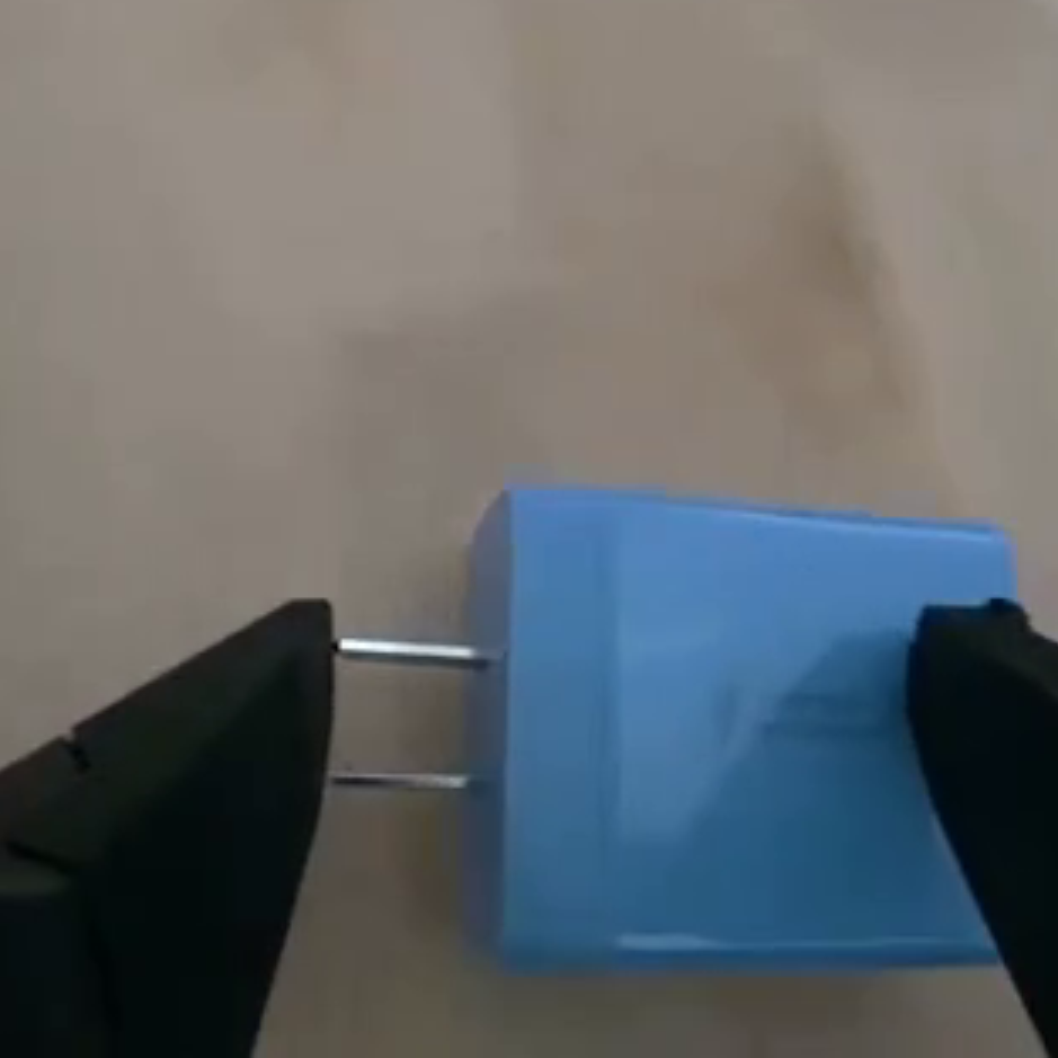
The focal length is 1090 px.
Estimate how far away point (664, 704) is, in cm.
10.2
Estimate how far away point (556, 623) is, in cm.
10.2
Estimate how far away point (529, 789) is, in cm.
9.9
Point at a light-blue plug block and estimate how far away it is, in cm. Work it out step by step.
Pixel: (752, 728)
Endpoints: (659, 968), (681, 498)
Size in pixels = √((681 - 659)² + (968 - 498)²) = 471 px
Physical size ≈ 4.3 cm
Depth = focal length × physical size / size in pixels = 1090 × 4.3 / 471 = 10.0 cm
